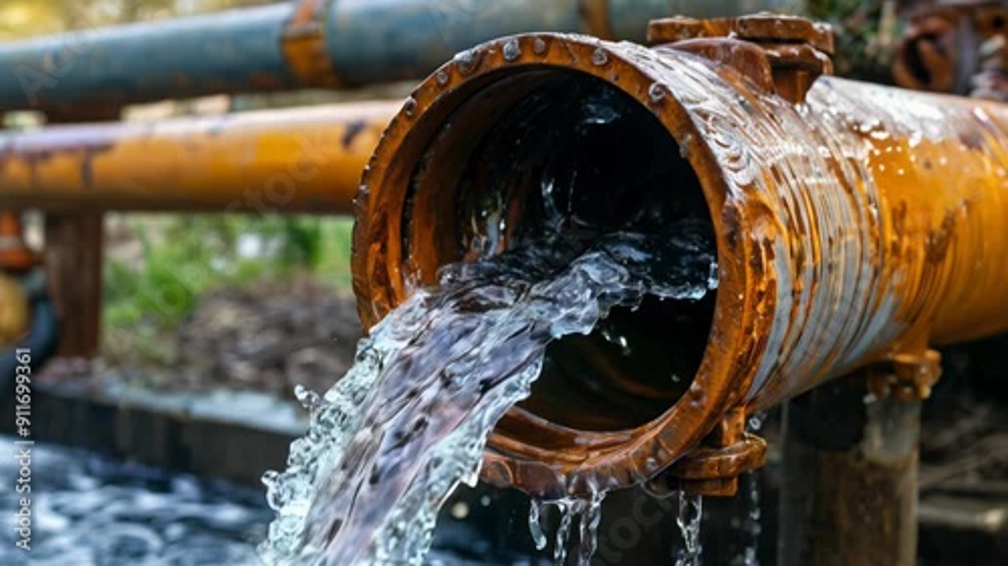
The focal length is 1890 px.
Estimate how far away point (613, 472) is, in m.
1.446
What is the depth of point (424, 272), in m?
1.661
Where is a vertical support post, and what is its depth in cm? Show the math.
Position in the image: (77, 258)
Edges: (75, 357), (79, 109)
Size in pixels = √((79 - 75)² + (357 - 109)²) = 248 px
Actual size ≈ 51.5 cm
Depth = focal length · actual size / size in pixels = 1890 · 51.5 / 248 = 392.5 cm
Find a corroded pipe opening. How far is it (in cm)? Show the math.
Position in the image: (505, 198)
Edges: (476, 53), (650, 476)
Size in pixels = √((650 - 476)² + (476 - 53)²) = 457 px
Actual size ≈ 39.7 cm
Depth = focal length · actual size / size in pixels = 1890 · 39.7 / 457 = 164.2 cm
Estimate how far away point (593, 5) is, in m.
2.651
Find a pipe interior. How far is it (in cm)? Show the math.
Position in the image: (581, 198)
Edges: (500, 77), (658, 415)
Size in pixels = √((658 - 500)² + (415 - 77)²) = 373 px
Actual size ≈ 33.6 cm
Depth = focal length · actual size / size in pixels = 1890 · 33.6 / 373 = 170.3 cm
